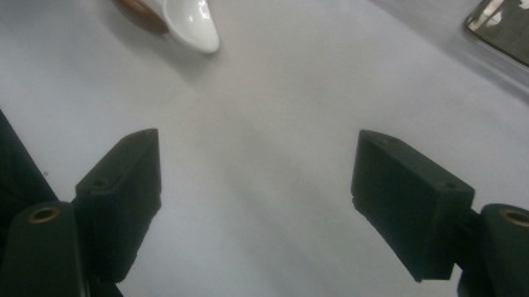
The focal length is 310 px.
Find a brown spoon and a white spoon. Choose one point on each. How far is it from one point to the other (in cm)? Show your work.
Brown spoon: pixel (142, 16), depth ≈ 21.2 cm
White spoon: pixel (188, 17), depth ≈ 22.0 cm
Offset in the image plane ≈ 3.1 cm
Depth offset = 22.0 - 21.2 = 0.8 cm
Total distance = √(offset in the image plane² + depth offset²) = √(3.1² + 0.8²) = 3.2 cm
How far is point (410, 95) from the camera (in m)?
0.19
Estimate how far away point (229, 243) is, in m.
0.16
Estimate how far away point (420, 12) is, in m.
0.21
